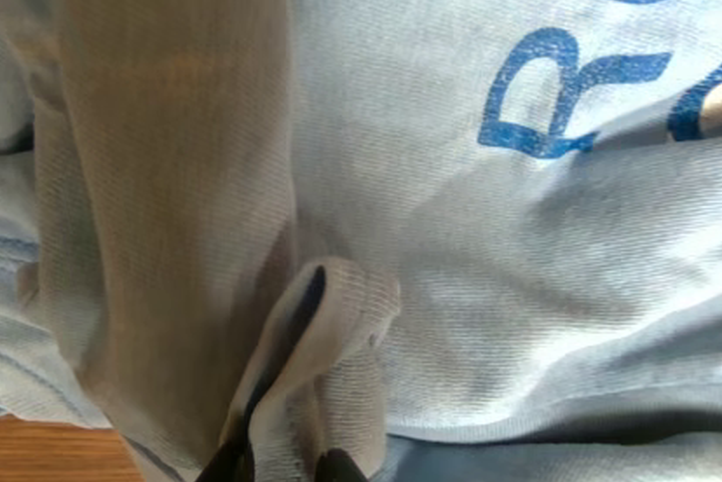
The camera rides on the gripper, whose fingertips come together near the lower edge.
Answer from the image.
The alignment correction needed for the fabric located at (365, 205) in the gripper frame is 1.9 centimeters right and 2.7 centimeters up.
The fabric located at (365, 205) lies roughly 6.6 centimeters from the fingertips.
